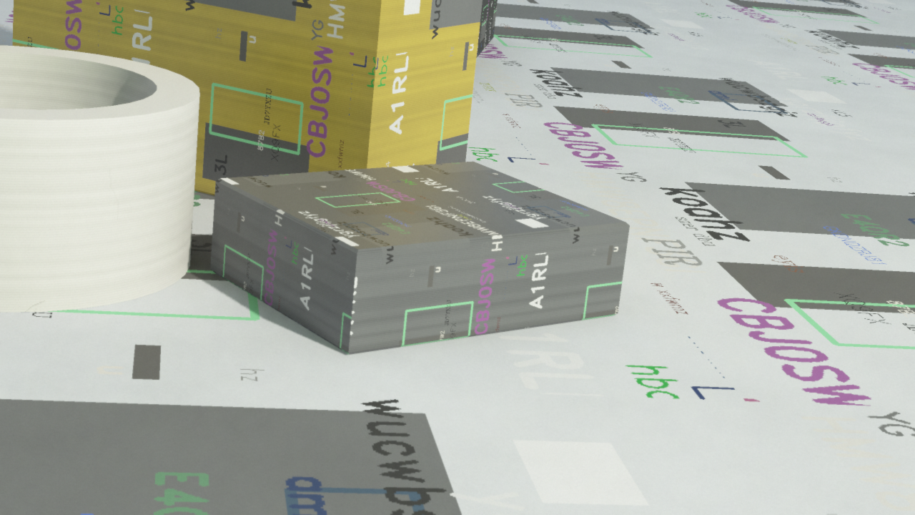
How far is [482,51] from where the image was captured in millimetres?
858

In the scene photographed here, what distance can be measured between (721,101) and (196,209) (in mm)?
356

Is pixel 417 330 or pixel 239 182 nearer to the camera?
pixel 417 330

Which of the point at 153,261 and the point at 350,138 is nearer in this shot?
the point at 153,261

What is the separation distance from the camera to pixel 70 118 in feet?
1.27

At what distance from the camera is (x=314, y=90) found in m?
0.49

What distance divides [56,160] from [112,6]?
0.487 feet

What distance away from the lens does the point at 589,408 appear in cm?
37.1

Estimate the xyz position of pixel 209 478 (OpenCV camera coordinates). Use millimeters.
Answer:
(-48, 43, 314)

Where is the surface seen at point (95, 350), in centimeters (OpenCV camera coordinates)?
(-8.4, 2.2, 37.4)

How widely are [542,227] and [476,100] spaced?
1.021 feet

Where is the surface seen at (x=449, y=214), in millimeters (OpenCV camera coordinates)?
(-2, -11, 422)

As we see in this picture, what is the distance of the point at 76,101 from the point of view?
464 mm

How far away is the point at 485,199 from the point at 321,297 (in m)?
0.07

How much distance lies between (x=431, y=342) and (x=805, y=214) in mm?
219

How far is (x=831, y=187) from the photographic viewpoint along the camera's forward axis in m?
0.62

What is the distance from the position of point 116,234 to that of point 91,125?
3.0cm

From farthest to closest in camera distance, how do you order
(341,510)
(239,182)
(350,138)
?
(350,138), (239,182), (341,510)

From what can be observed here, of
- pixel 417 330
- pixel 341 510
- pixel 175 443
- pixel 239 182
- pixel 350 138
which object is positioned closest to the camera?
pixel 341 510

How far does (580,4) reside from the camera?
109.7cm

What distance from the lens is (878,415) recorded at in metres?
0.39

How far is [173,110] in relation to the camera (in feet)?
1.34
